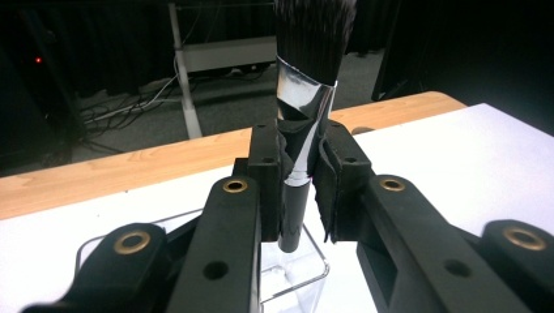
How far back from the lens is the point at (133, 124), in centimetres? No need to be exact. Its depth is about 163 cm.
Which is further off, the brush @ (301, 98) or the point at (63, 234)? The point at (63, 234) is deeper.
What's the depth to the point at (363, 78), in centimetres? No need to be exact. Close to 212 cm.
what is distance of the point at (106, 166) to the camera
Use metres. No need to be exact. 0.38 m or so.
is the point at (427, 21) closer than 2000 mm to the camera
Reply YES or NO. YES
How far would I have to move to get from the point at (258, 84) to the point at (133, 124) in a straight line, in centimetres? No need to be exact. I'd say 88 cm.
